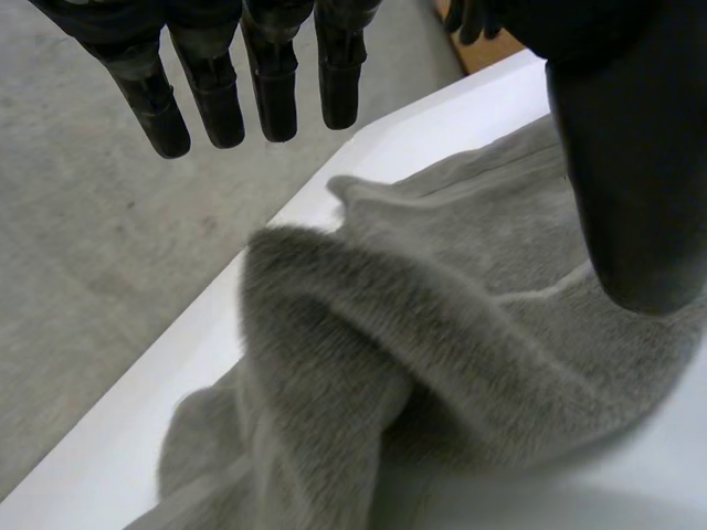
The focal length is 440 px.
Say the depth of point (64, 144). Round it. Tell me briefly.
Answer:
The depth is 59 centimeters.
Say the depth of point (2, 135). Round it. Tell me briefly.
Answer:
The depth is 55 centimeters.
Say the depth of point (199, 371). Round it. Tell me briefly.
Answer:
The depth is 45 centimeters.
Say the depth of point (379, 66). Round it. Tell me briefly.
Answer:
The depth is 108 centimeters.
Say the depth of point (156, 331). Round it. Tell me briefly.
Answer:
The depth is 65 centimeters.
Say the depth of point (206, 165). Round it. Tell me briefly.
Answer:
The depth is 73 centimeters.
